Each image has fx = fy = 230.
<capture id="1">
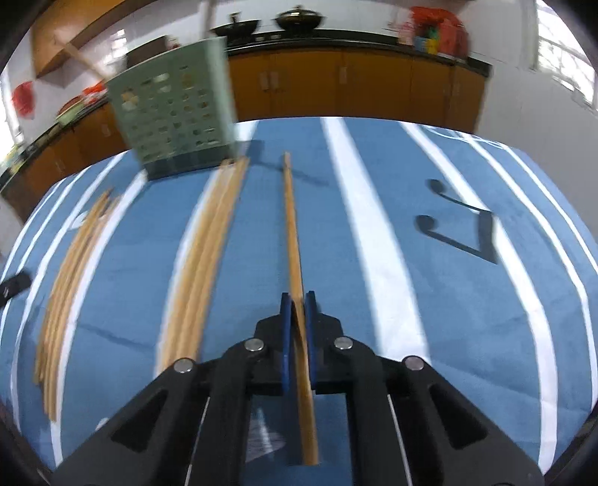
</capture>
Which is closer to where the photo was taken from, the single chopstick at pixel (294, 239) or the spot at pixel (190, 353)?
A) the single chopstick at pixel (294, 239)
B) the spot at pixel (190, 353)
B
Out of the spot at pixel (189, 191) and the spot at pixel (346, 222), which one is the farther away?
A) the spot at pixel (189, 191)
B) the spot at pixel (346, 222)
A
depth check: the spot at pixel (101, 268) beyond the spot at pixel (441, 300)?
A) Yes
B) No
A
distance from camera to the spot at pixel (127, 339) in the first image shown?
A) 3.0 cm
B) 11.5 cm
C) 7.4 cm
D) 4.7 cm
B
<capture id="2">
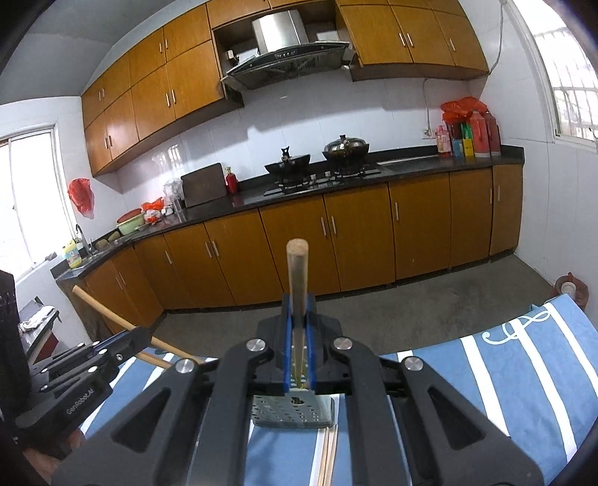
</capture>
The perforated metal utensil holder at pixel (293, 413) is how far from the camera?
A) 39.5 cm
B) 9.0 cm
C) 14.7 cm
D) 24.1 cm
D
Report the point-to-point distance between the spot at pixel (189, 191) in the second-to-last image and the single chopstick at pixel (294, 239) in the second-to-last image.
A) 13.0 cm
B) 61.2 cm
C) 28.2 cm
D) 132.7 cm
A
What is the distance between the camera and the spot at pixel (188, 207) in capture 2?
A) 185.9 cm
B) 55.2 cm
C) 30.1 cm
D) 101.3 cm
A
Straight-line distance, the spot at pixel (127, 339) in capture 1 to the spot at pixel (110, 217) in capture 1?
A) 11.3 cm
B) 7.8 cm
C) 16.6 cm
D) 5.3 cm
C
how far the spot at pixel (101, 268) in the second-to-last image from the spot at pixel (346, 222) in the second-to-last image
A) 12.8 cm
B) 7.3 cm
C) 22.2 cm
C
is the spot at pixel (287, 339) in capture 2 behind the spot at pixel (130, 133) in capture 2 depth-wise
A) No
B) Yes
A
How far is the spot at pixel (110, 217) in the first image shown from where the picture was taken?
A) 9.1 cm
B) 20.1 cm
B
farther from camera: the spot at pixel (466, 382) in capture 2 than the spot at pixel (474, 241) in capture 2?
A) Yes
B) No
B
